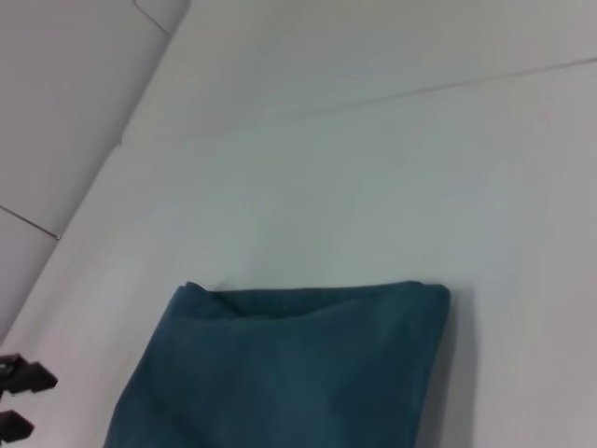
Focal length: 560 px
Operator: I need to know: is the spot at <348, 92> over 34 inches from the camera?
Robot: no
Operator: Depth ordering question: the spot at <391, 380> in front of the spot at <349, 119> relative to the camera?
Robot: yes
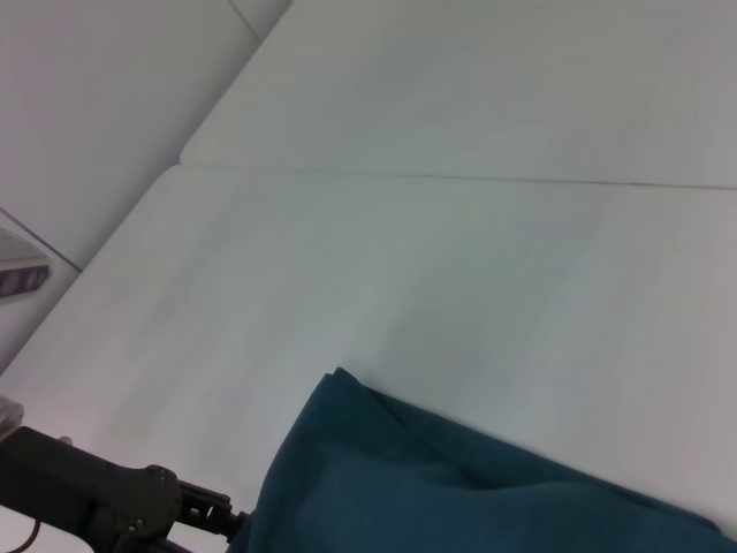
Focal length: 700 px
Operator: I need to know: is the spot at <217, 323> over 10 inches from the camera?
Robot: yes
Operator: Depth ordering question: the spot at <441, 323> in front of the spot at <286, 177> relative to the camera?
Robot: yes
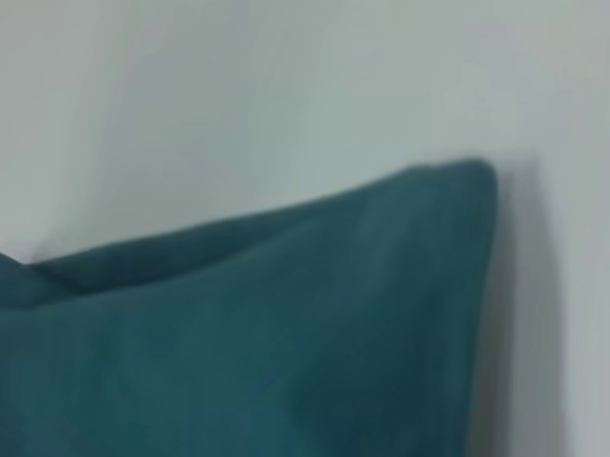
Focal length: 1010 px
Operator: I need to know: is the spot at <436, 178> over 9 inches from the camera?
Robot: yes
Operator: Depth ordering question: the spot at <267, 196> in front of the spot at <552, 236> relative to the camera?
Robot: no
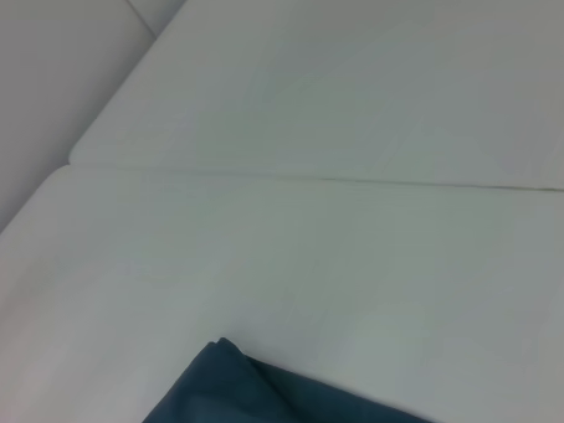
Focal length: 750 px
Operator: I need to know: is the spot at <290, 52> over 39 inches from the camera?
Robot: no
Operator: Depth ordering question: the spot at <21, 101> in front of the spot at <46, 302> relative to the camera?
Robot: no
